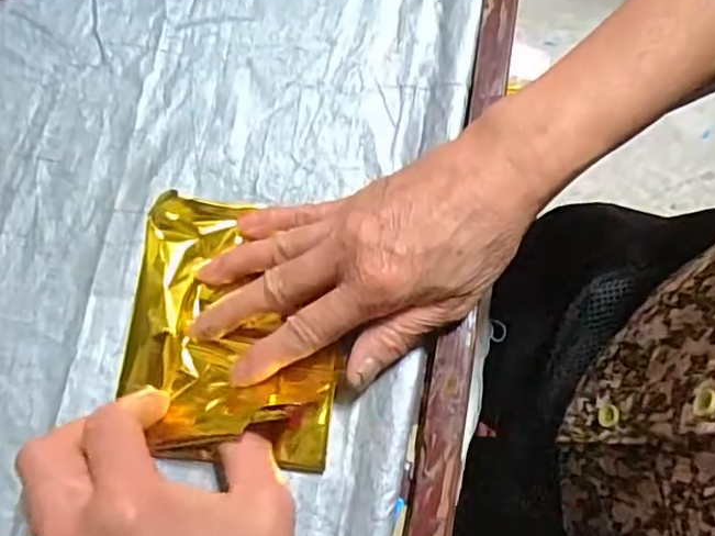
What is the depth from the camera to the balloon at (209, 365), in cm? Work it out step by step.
Opposite edges: (200, 199), (200, 461)
Real size parallel to the image plane ≈ 13.6 cm
Size in pixels = 461 − 199 = 262 px
Focal length ≈ 640 px
Depth = focal length × real size ÷ size in pixels = 640 × 13.6 ÷ 262 = 33.2 cm
